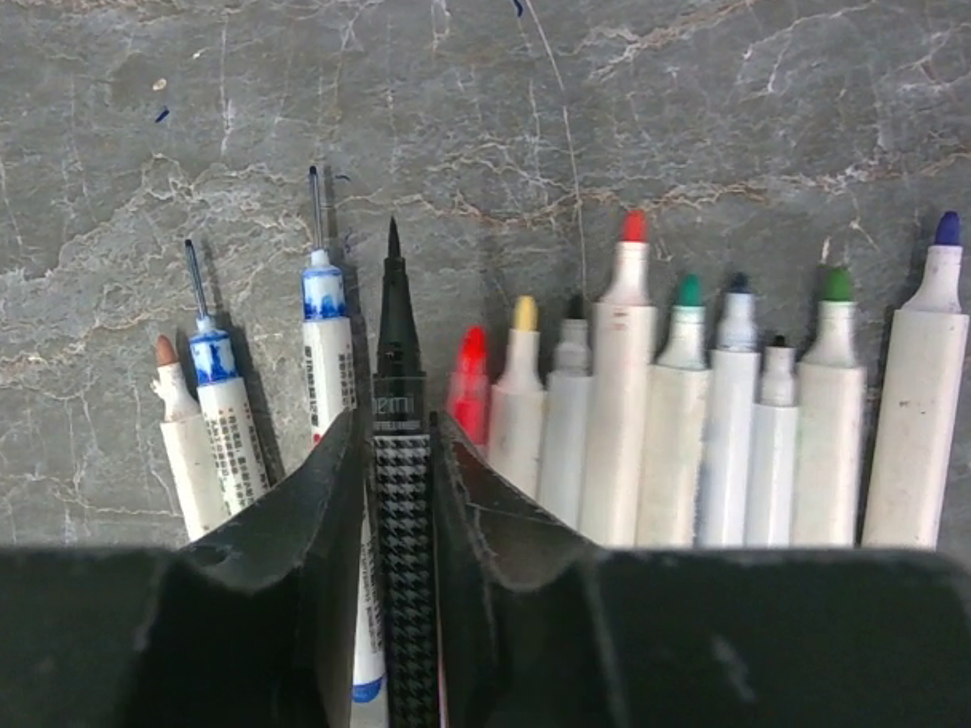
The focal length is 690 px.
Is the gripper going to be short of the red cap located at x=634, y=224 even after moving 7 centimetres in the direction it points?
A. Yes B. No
B

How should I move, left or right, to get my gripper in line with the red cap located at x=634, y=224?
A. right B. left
A

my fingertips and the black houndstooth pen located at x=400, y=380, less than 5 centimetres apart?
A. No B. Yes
B

